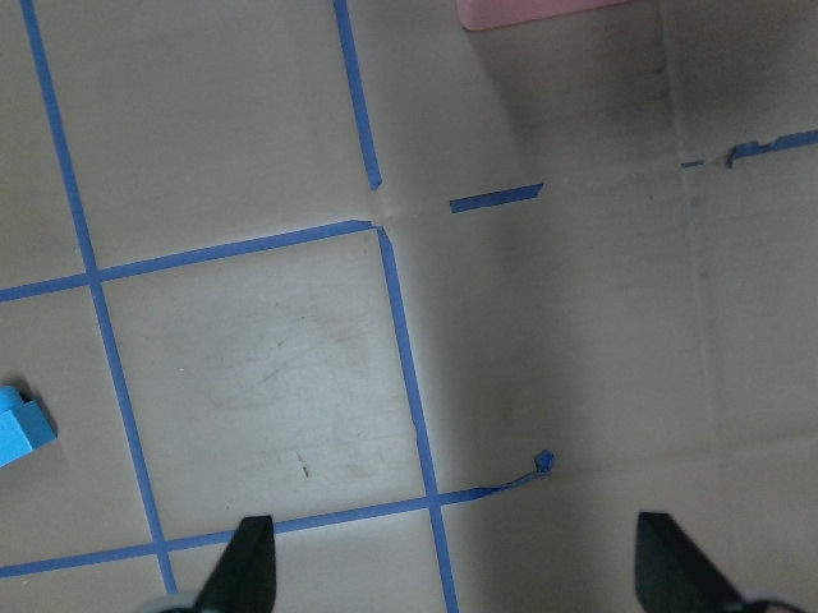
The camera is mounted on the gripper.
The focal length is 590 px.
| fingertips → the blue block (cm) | 44.6 |
